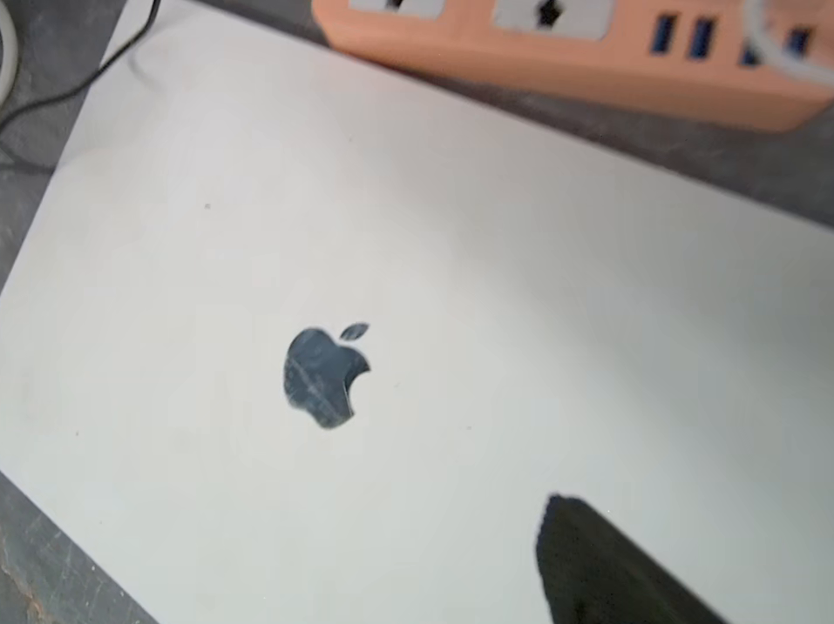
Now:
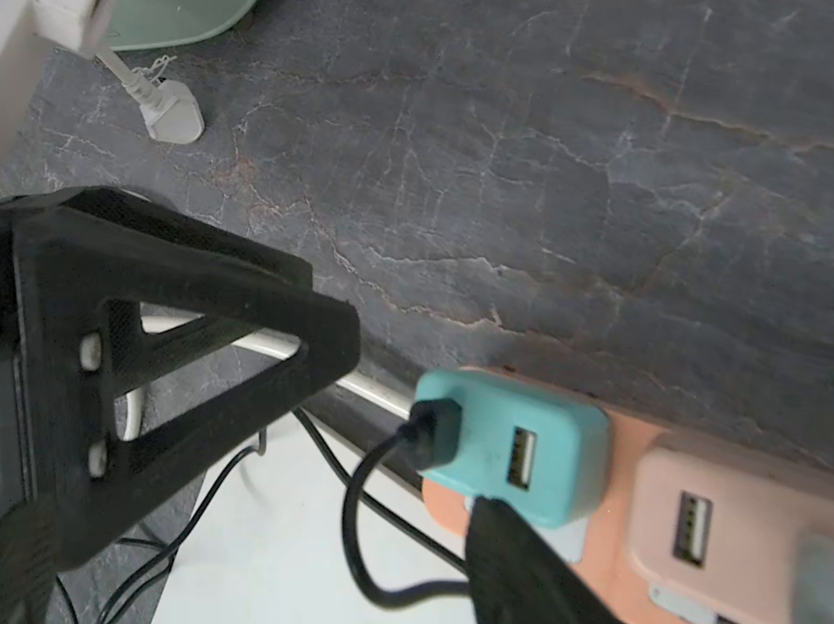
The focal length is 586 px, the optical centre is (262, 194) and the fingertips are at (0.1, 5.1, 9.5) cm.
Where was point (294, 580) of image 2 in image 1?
[183, 139]
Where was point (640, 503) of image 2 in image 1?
out of view
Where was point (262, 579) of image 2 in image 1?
[150, 150]
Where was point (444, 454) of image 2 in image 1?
out of view
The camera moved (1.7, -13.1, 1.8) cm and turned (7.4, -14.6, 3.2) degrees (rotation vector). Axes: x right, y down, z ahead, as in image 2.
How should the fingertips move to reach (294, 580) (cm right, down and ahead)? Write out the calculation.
In image 1: (183, 139)
Lens distortion: small, but non-square pixels can throw off triangulation
Depth ≈ 23.1 cm
Right of the camera ≈ 1.3 cm
Down from the camera ≈ 14.2 cm
From the fingertips = (right, down, depth) - fingertips = (1.3, 14.2, 23.1) - (0.1, 5.1, 9.5) = (1.2, 9.1, 13.6) cm
Between the fingers? no
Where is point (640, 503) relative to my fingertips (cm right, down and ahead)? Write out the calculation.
In image 1: out of view, so can't triangulate
Depth ≈ 12.1 cm
Right of the camera ≈ 7.8 cm
Down from the camera ≈ 6.0 cm
From the fingertips = (right, down, depth) - fingertips = (7.8, 6.0, 12.1) - (0.1, 5.1, 9.5) = (7.7, 0.9, 2.6) cm
Between the fingers? no
